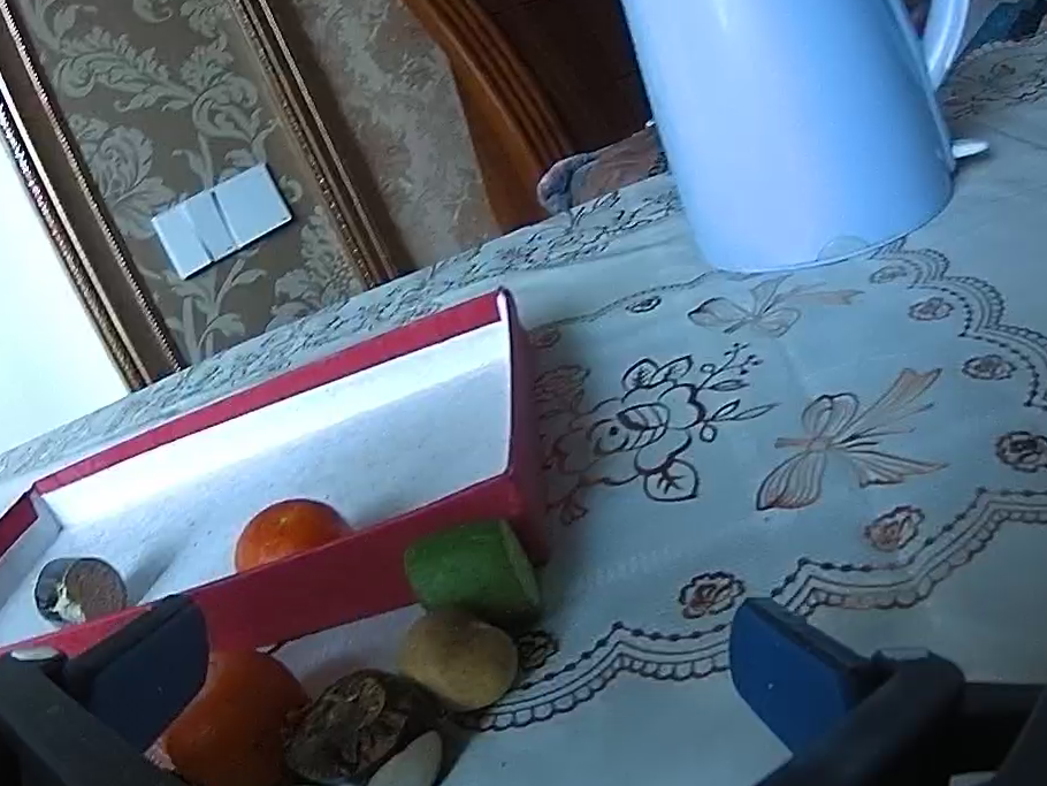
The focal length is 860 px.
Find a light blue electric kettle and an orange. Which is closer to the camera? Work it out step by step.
Light blue electric kettle: pixel (791, 79), depth ≈ 36.4 cm
Orange: pixel (292, 527), depth ≈ 28.6 cm
Compare the depths: 28.6 < 36.4
Closer to the camera: orange
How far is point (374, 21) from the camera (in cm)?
125.6
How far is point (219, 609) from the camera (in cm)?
27.3
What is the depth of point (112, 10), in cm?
97.9
